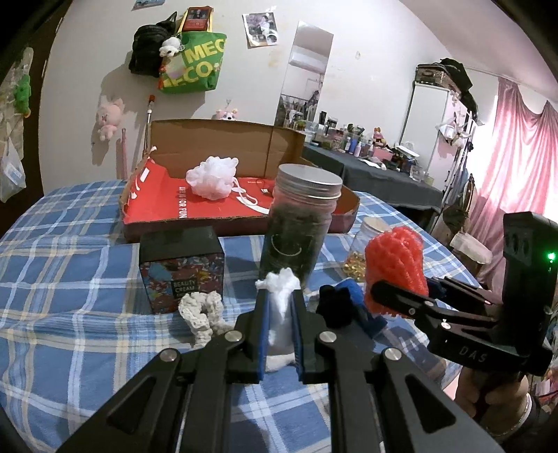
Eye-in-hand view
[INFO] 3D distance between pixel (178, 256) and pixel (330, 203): 12.4 cm
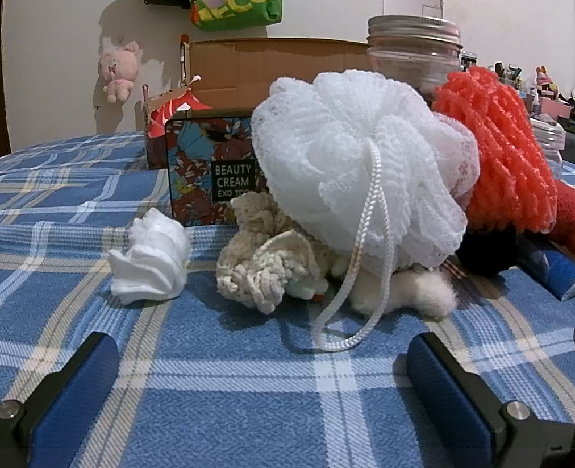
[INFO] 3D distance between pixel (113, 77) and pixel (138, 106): 18.3 cm
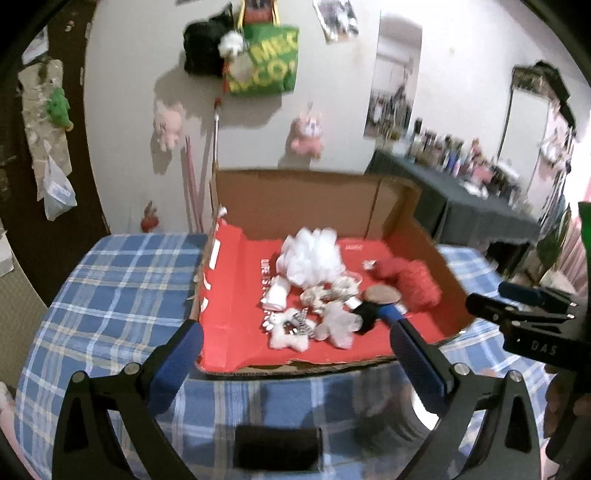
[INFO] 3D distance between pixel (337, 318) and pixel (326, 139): 114.7 cm
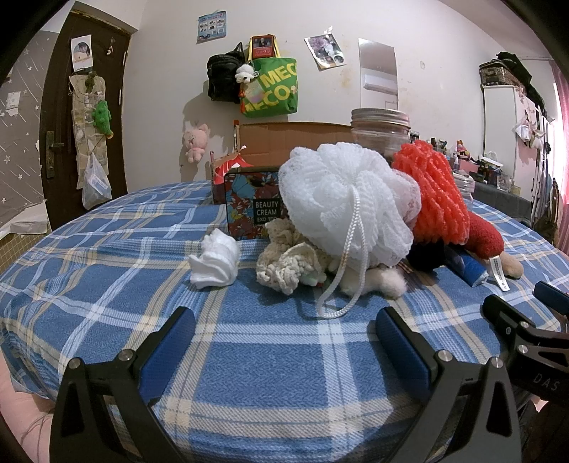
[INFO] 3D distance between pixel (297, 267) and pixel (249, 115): 126.8 cm
